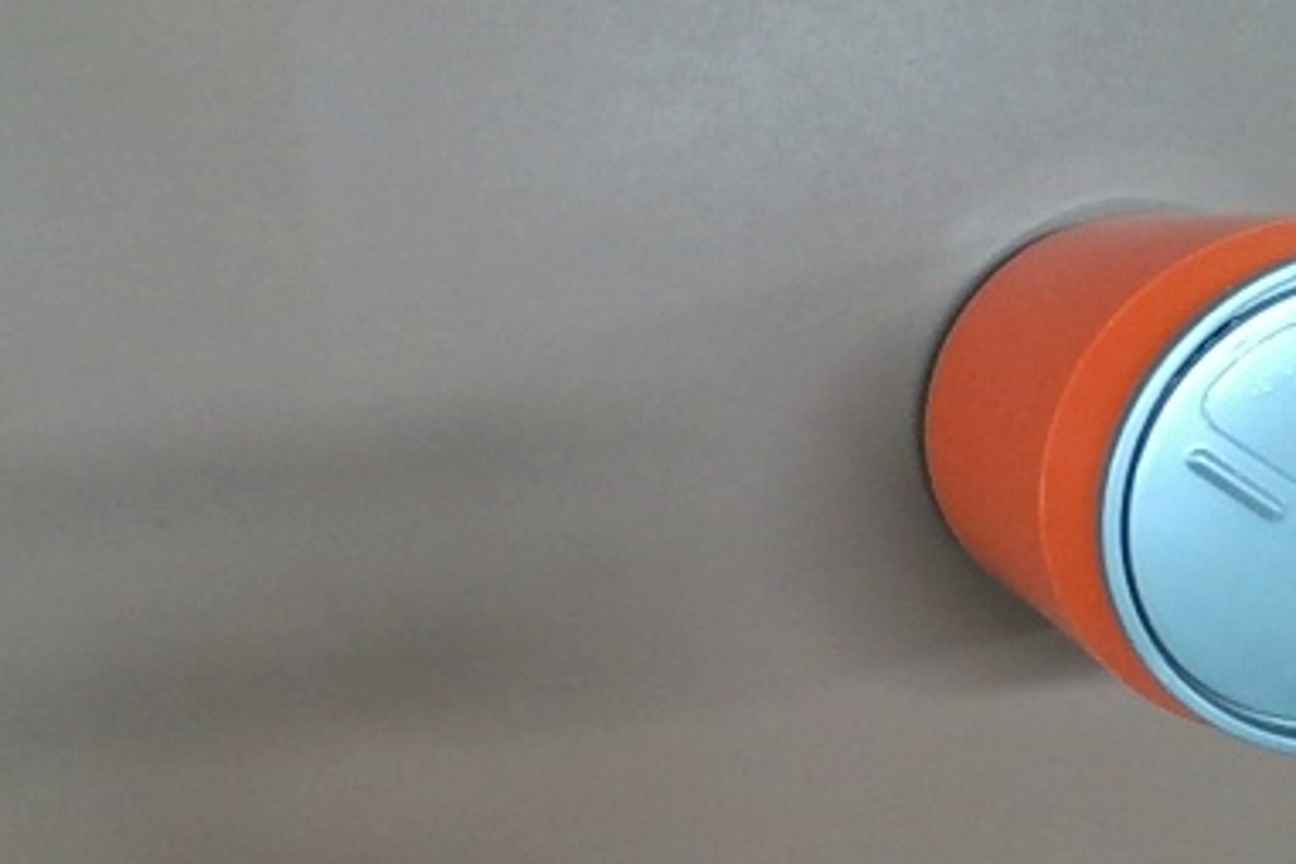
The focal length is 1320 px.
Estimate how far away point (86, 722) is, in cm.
65.3
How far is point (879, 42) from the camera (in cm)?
56.9
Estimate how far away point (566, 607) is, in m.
0.629
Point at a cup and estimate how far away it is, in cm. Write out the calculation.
Location: (1097, 450)
Endpoints: (1280, 216), (1280, 746)
Span in the image = 746 - 216 = 530 px
Physical span ≈ 17.0 cm
Distance from the camera = focal length * physical span / span in the image = 1320 * 17.0 / 530 = 42.3 cm
